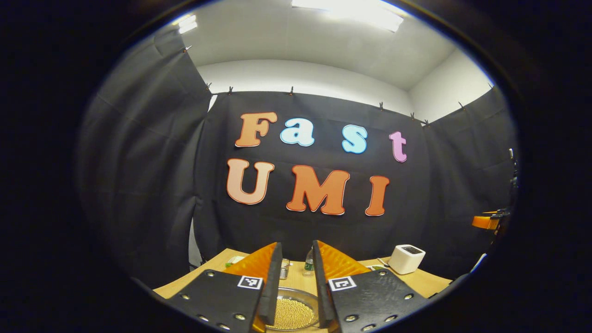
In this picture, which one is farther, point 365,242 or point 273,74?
point 273,74

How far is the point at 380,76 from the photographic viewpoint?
1.496m

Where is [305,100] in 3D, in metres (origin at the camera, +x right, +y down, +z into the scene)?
(0.077, -0.592, 1.005)

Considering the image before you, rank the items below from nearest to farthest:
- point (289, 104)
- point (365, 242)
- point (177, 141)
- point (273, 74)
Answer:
point (177, 141) → point (365, 242) → point (289, 104) → point (273, 74)

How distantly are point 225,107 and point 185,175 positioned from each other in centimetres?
68.4

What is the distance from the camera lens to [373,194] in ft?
2.876

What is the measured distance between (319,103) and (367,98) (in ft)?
2.905

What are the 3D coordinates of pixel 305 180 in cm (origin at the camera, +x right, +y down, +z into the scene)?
(5.9, 7.5, 89.4)

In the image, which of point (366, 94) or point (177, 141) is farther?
point (366, 94)

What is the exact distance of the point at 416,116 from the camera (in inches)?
41.40

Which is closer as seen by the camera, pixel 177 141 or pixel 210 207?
pixel 177 141

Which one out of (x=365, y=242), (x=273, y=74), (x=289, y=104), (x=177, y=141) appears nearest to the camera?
(x=177, y=141)

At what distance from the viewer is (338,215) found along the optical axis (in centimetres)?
86.9

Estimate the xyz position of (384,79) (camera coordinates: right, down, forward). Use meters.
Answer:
(1.337, -1.538, 1.539)

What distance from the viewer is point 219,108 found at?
1008 millimetres

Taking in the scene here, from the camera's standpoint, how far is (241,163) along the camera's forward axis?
92.1 centimetres

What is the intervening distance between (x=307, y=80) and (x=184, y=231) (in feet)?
6.420

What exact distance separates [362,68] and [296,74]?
99.5cm

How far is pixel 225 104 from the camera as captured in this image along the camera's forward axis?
101.3 centimetres

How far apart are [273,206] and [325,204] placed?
1.064 feet

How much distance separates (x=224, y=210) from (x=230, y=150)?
47.4 centimetres

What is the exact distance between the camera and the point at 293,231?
864 mm

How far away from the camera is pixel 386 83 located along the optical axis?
1.556m
